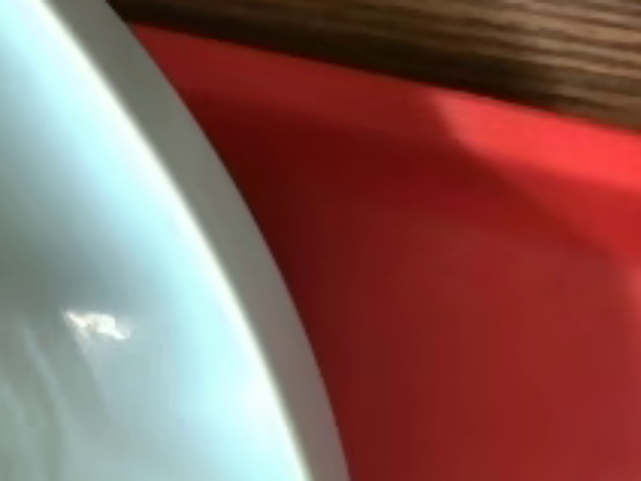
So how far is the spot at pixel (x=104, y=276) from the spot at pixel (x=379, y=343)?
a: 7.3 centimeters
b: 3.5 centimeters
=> b
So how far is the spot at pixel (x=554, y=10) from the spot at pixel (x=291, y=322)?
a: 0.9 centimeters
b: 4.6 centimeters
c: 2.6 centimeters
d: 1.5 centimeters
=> b
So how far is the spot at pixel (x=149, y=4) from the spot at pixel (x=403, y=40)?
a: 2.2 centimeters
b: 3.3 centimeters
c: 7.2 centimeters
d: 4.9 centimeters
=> b
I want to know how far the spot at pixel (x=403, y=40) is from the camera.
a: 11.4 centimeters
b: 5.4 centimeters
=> a
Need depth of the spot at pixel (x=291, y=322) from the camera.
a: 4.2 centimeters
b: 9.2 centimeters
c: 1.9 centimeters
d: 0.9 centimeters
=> b
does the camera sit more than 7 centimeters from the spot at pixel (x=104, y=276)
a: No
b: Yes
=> b
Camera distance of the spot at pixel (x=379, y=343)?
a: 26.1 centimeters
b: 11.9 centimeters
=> b
